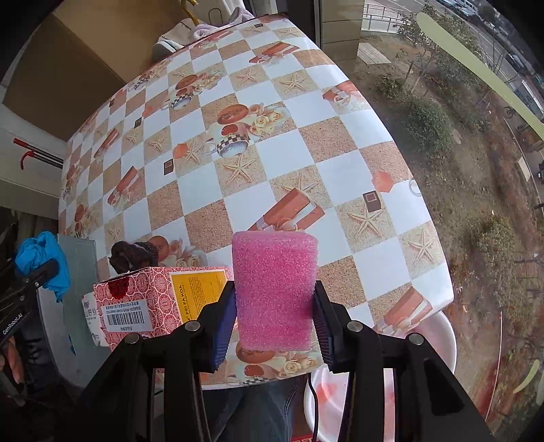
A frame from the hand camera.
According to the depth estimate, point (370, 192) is 0.247 m from the camera.
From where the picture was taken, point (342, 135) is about 0.263 m away.
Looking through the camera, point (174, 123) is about 0.314 m away.
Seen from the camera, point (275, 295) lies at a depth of 0.107 m.
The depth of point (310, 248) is 0.104 m.
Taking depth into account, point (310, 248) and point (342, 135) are 0.228 m apart.
